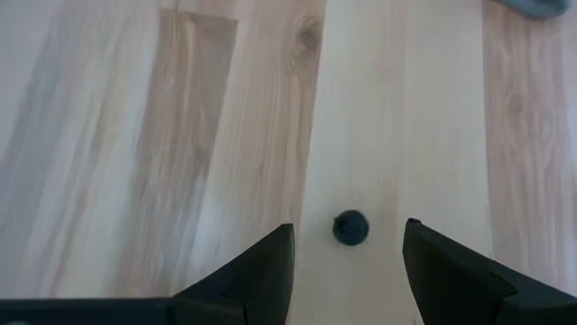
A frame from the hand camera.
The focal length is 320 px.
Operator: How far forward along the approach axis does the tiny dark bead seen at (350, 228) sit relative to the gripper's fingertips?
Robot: About 29 millimetres along the axis.
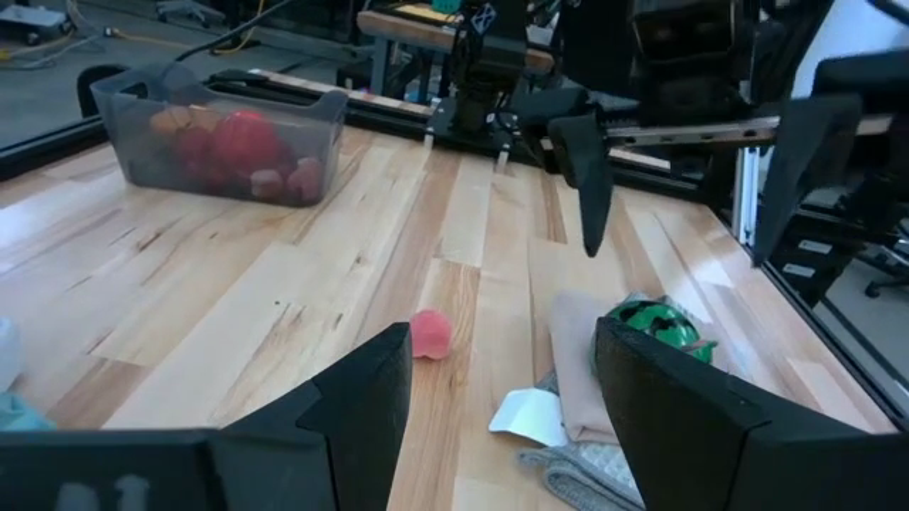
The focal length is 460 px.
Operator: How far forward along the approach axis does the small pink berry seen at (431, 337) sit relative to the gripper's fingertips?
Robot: About 164 millimetres along the axis.
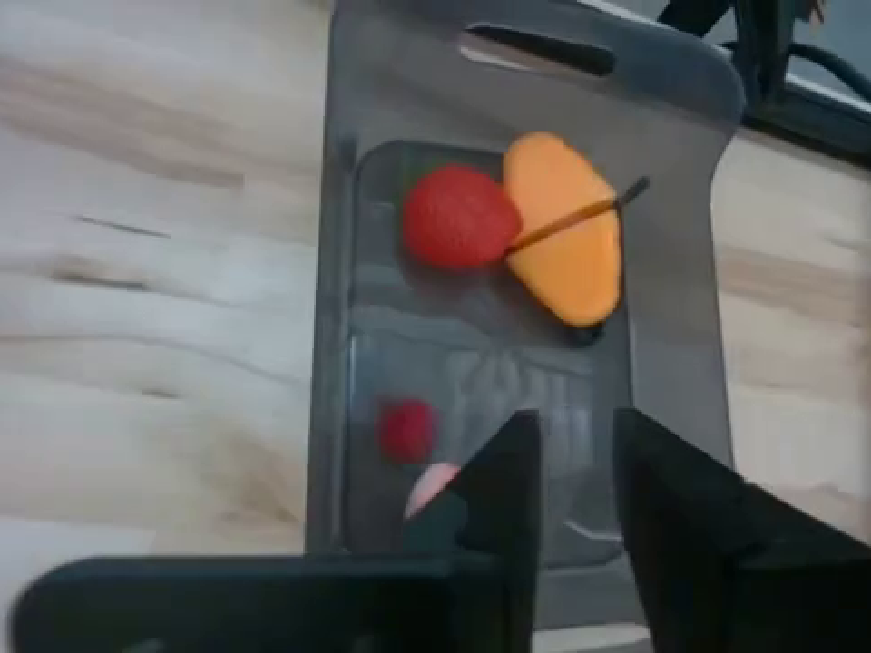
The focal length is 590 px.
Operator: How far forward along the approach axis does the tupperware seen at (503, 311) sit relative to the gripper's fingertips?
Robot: About 141 millimetres along the axis.
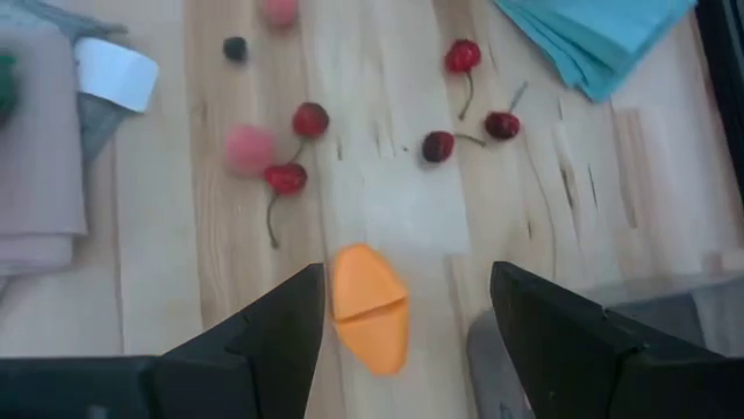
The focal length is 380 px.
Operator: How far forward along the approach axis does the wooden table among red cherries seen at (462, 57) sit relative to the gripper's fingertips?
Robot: About 183 millimetres along the axis.
